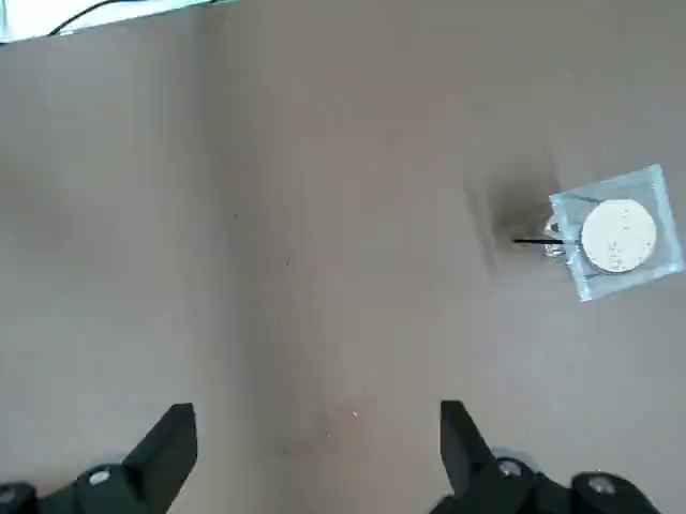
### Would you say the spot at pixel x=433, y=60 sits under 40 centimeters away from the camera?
no

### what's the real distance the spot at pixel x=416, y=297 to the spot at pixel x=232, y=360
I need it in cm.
28.5 centimeters

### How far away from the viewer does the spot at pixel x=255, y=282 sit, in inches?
23.7 inches

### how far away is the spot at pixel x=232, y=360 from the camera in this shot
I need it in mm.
610 millimeters

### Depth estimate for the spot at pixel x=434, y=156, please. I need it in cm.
58.7 centimeters

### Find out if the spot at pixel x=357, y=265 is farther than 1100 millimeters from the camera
no

